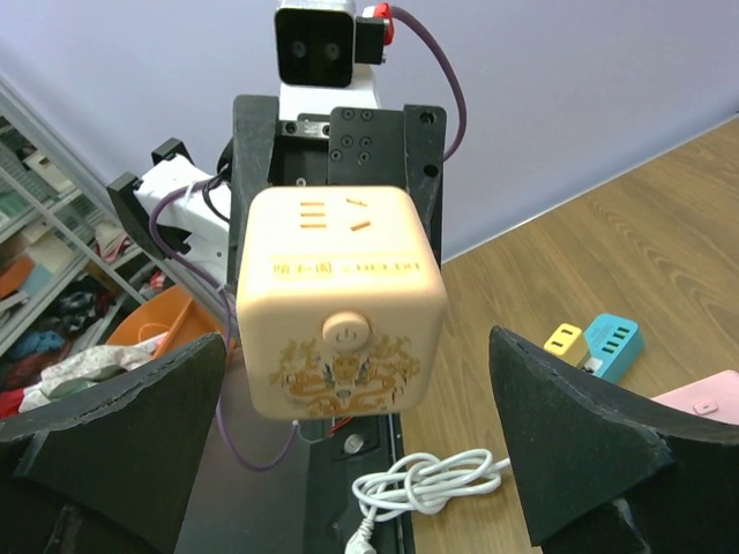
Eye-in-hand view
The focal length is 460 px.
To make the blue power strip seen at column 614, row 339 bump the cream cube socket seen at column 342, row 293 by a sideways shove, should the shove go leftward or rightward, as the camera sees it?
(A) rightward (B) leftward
B
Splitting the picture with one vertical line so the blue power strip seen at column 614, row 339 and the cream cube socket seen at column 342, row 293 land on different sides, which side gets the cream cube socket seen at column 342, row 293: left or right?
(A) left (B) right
A
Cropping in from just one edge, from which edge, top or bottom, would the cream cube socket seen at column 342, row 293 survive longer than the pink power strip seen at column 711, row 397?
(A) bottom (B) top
A
